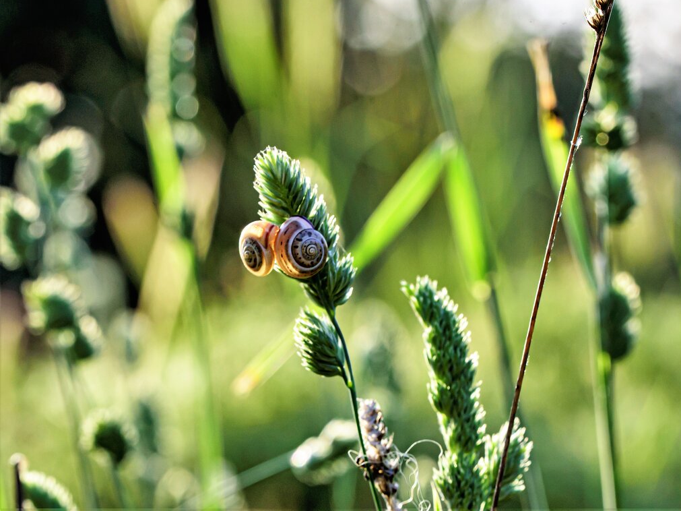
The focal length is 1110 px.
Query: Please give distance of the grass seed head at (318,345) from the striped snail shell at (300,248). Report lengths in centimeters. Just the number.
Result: 2.5
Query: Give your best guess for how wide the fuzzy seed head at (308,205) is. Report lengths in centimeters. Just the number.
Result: 1.3
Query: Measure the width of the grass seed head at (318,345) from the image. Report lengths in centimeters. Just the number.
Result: 1.0
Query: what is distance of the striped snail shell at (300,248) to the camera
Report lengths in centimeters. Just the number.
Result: 24.6
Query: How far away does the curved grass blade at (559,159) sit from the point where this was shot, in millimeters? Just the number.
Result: 387
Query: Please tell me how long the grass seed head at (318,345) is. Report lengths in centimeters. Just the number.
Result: 1.8
